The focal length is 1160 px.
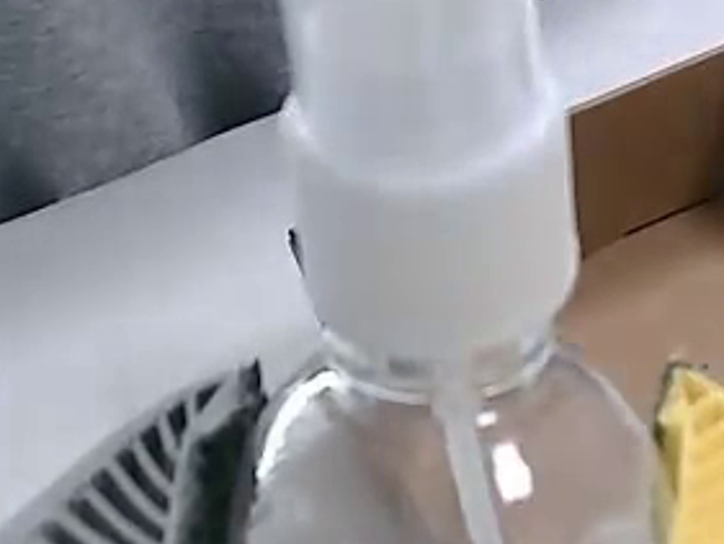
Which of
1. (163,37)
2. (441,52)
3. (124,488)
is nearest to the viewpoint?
(441,52)

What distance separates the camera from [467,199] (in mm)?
91

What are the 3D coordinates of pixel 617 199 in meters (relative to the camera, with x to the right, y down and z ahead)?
(0.078, -0.022, 0.355)

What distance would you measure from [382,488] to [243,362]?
10.60 inches

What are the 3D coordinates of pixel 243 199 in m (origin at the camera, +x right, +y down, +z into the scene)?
(-0.046, -0.028, 0.447)

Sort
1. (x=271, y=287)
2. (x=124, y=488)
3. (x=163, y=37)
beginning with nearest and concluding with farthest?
1. (x=124, y=488)
2. (x=271, y=287)
3. (x=163, y=37)

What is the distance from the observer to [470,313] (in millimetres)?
98

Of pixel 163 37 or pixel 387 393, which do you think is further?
pixel 163 37

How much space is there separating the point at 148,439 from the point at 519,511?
35 millimetres

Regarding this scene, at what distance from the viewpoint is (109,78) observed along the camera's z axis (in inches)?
17.93

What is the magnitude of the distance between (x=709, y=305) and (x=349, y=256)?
0.847ft

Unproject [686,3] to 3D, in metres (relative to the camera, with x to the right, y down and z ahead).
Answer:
(0.138, -0.113, 0.482)

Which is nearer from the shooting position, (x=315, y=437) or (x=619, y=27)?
(x=315, y=437)

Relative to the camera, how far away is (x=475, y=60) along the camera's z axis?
0.085m

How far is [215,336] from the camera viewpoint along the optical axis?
38.7cm

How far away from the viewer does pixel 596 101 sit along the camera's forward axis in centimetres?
33.6

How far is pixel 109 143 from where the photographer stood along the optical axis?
0.471 m

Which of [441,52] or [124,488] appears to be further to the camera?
[124,488]

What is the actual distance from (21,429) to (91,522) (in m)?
0.287

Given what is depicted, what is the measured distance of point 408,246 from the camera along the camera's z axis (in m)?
0.093

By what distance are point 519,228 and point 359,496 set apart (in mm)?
30

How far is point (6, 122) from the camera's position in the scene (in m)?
0.462
